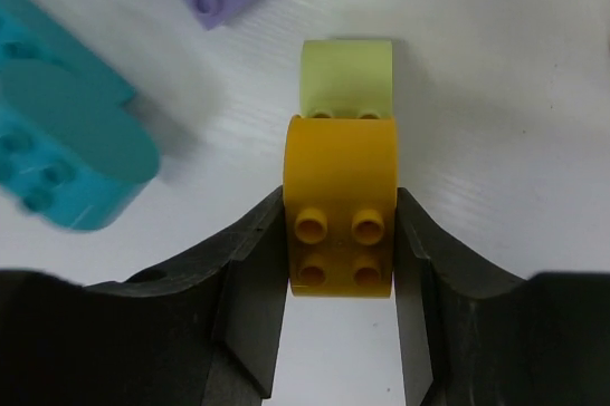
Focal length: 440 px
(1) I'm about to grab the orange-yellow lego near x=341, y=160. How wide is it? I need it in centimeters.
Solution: Maybe 3.1 cm.
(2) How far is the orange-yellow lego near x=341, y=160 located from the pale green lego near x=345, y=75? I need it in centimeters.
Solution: I'd say 3.9 cm.
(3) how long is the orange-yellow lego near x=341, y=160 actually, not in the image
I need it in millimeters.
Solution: Approximately 54 mm.
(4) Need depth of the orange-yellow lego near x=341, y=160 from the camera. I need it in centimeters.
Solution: It's about 12.4 cm away.
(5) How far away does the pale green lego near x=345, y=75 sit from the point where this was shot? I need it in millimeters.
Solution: Around 152 mm.
